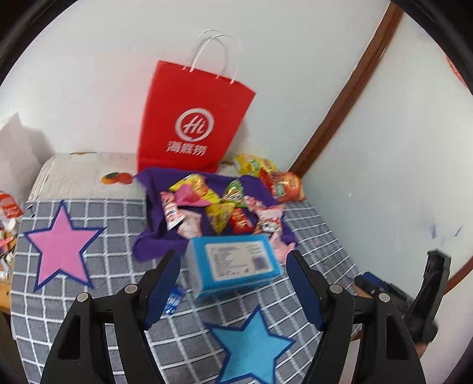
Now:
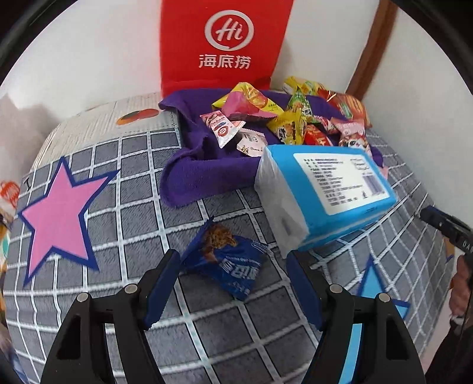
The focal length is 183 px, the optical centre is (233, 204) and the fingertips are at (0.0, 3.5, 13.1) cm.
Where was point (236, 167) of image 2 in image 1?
[174, 246]
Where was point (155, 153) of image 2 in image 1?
[129, 221]
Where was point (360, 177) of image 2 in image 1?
[250, 258]
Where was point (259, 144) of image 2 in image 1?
[193, 227]
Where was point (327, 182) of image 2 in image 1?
[220, 263]
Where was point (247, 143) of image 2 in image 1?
[185, 227]
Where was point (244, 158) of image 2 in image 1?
[180, 240]
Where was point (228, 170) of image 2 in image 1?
[169, 247]
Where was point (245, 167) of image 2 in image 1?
[179, 246]
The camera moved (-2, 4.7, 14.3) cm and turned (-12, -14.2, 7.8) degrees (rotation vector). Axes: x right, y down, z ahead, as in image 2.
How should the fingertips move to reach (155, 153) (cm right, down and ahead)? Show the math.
Same point in image 1: (129, 221)
Lens distortion: too large to triangulate
Estimated depth ≈ 20.6 cm
Right of the camera ≈ -9.6 cm
Down from the camera ≈ -6.4 cm
From the fingertips = (right, down, depth) − fingertips = (-9.6, -6.4, 20.6) − (0.0, 3.5, 13.1) = (-9.6, -9.9, 7.5) cm
Would closing now pinch that exact spot? no
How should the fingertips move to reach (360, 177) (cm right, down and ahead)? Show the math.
Same point in image 1: (250, 258)
Lens distortion: too large to triangulate
Estimated depth ≈ 15.1 cm
Right of the camera ≈ 13.0 cm
Down from the camera ≈ -2.8 cm
From the fingertips = (right, down, depth) − fingertips = (13.0, -2.8, 15.1) − (0.0, 3.5, 13.1) = (13.0, -6.3, 2.0) cm
Would closing now pinch that exact spot? no
